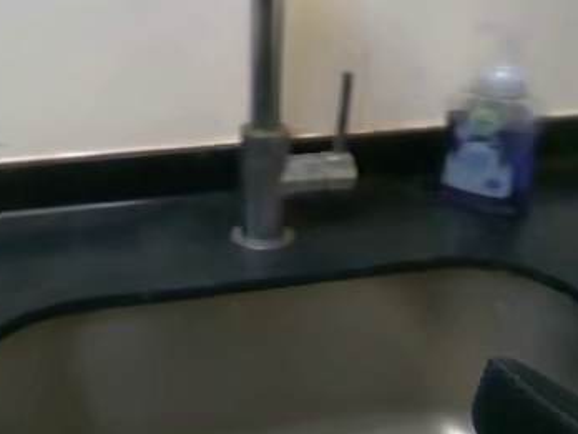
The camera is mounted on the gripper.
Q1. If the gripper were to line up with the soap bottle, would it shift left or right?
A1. right

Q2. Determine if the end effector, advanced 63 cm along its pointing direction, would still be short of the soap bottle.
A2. no

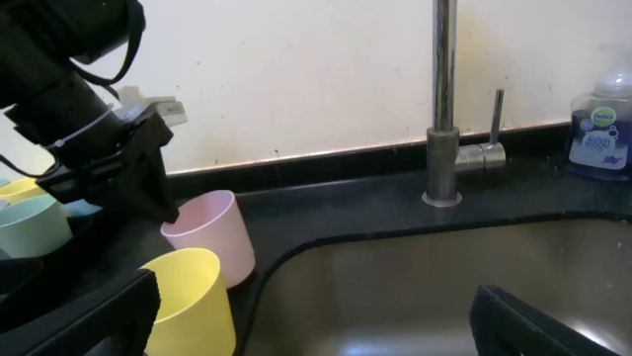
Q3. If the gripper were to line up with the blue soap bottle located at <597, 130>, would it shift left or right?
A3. right

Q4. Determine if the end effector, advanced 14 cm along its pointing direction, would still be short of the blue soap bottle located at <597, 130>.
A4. yes

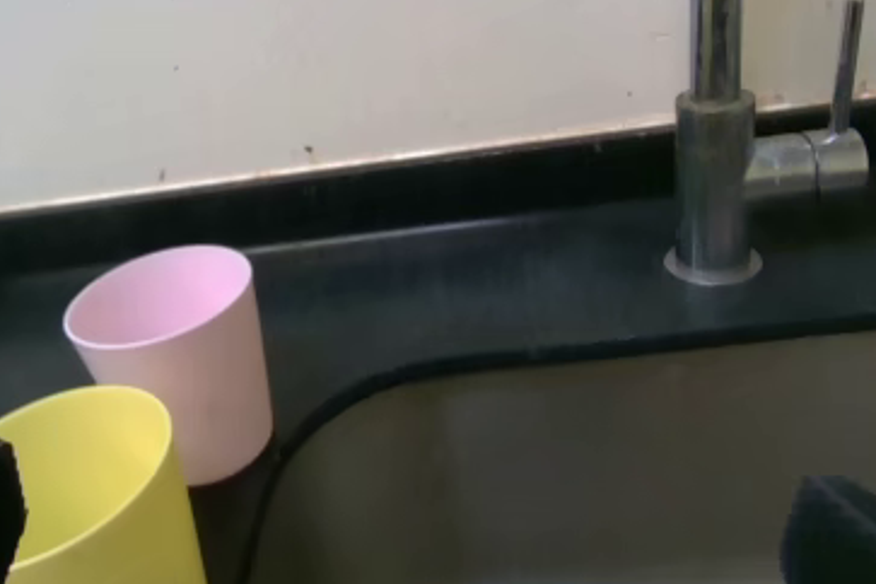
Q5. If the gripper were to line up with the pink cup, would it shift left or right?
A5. left

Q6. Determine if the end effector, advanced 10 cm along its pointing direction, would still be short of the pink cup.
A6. yes

